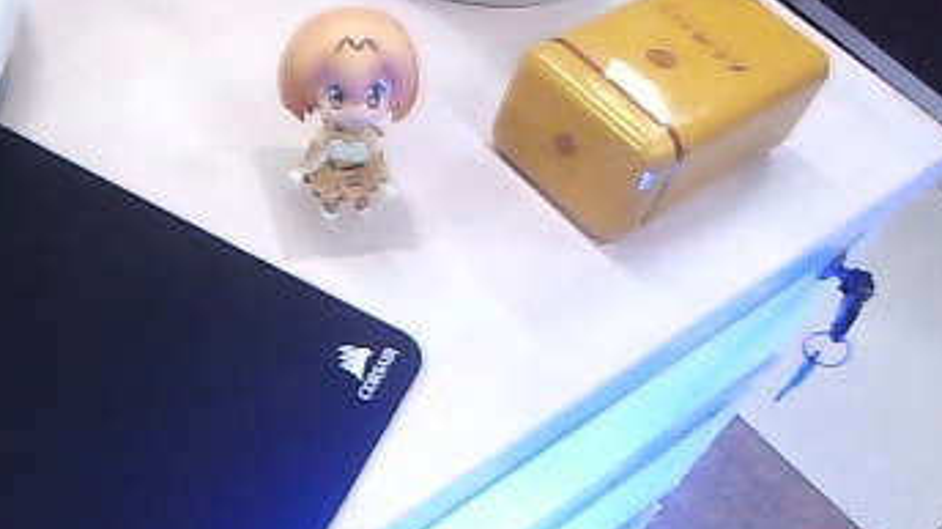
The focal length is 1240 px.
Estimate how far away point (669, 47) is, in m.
0.565
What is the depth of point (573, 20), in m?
0.666
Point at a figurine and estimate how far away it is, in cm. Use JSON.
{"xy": [351, 53], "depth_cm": 47.3}
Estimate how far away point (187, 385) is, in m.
0.474
